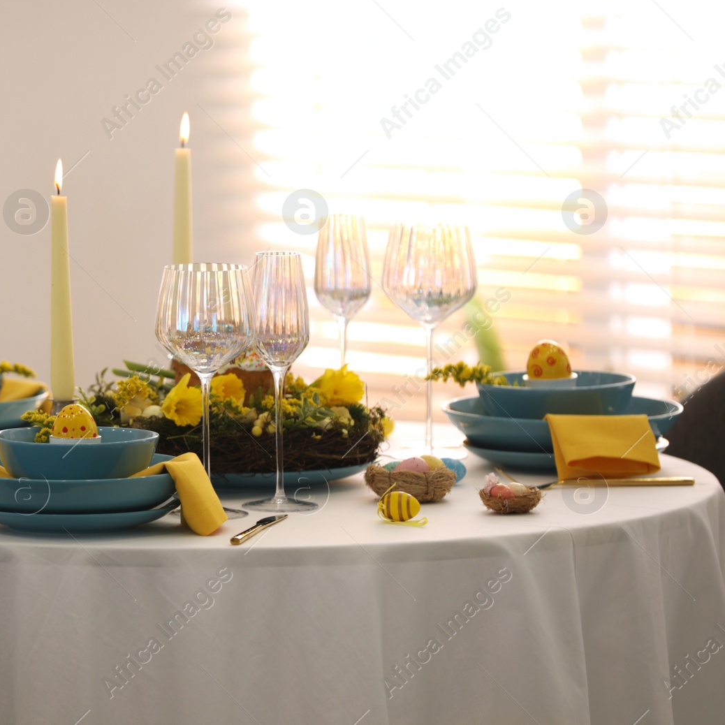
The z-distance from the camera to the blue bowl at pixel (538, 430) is 1.6 metres.
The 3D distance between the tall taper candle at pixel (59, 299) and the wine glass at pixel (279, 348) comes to 0.2 metres.
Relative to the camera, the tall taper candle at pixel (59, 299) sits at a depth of 1.5 metres.
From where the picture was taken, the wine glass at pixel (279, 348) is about 1.4 metres away.
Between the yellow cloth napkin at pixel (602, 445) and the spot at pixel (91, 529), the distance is 0.5 metres.
